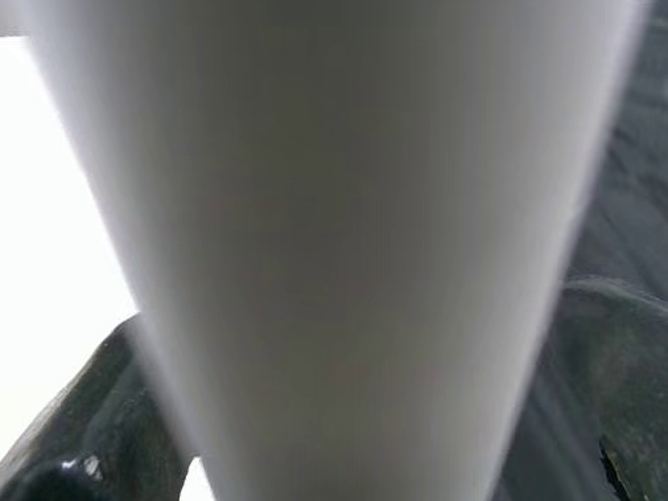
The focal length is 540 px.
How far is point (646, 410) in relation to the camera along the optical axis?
0.064 m

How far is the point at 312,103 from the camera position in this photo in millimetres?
41

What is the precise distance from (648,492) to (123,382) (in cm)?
6.8

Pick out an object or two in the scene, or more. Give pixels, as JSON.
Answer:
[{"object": "leg", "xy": [346, 206]}]

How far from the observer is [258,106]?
40 millimetres

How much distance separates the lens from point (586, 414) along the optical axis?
6.5 cm

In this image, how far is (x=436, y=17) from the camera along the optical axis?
41 mm

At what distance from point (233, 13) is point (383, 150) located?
0.049ft

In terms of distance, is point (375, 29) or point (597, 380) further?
point (597, 380)

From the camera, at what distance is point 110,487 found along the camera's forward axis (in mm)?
61

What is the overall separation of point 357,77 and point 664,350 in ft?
0.157

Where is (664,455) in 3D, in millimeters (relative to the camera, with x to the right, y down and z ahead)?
(42, 26, 66)

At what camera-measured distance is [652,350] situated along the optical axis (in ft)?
0.199

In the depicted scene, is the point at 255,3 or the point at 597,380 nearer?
the point at 255,3

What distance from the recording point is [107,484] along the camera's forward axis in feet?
0.200

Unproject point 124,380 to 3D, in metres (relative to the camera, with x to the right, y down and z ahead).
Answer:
(-0.024, 0.015, 0.062)
